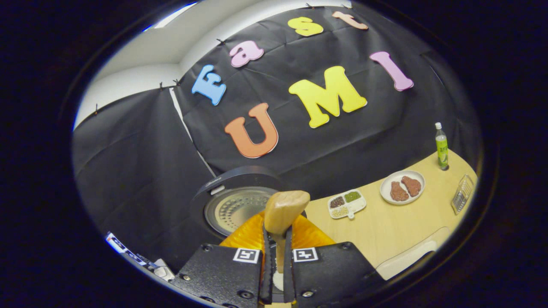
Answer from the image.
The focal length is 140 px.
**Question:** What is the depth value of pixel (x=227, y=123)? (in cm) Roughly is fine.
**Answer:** 79 centimeters

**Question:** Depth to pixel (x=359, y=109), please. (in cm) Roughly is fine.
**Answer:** 58 centimeters

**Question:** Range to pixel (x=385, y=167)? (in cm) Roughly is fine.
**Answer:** 61 centimeters

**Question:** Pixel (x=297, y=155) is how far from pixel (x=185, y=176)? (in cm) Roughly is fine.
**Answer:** 72 centimeters

